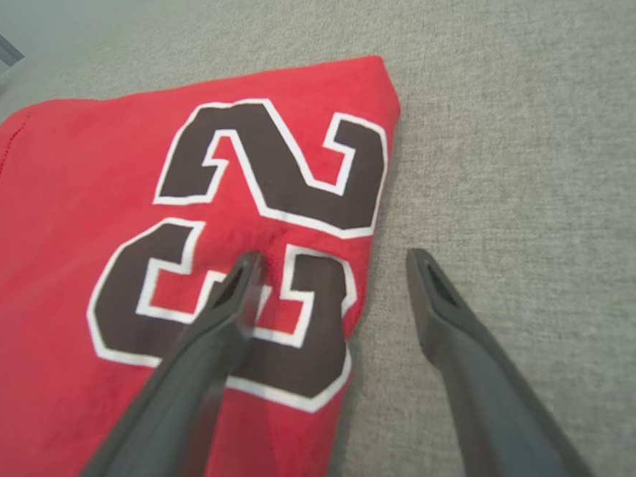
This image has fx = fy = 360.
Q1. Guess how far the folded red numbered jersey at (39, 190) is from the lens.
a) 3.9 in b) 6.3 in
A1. b) 6.3 in

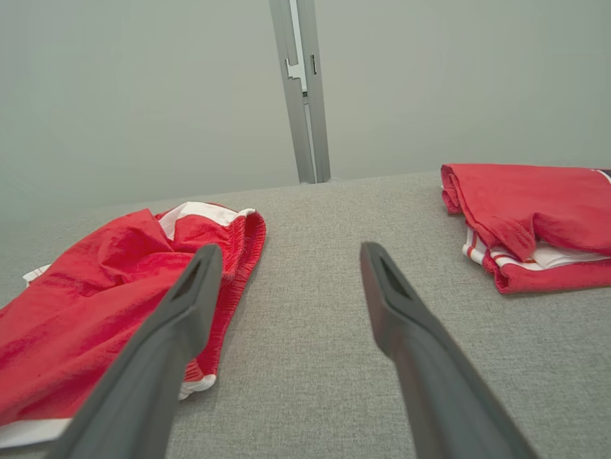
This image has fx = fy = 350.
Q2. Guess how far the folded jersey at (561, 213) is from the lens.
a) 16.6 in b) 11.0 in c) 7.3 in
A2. b) 11.0 in

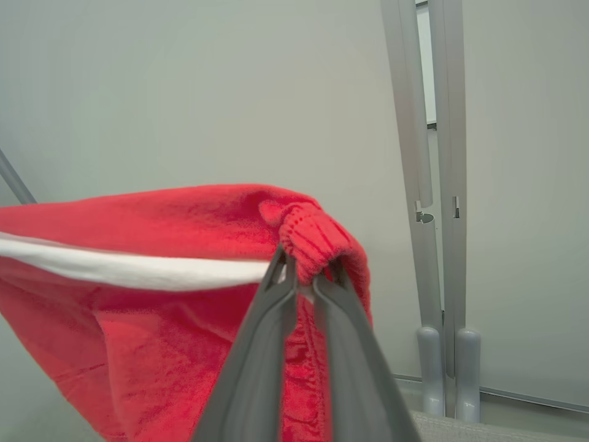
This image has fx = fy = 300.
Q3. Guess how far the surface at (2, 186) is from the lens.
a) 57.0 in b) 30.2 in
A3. b) 30.2 in

